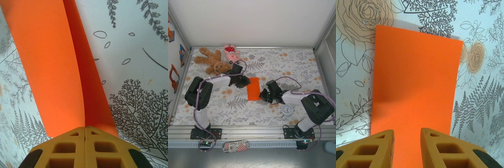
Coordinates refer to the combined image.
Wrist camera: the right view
The lateral offset of the paper at column 415, row 80 from the gripper fingertips is 0.7 centimetres right.
The remaining forward travel before the fingers are even with the paper at column 415, row 80 is 4.1 centimetres.
On the wrist cam picture, the paper at column 415, row 80 is away from where the fingers aim, vertically, by 2.2 centimetres up.
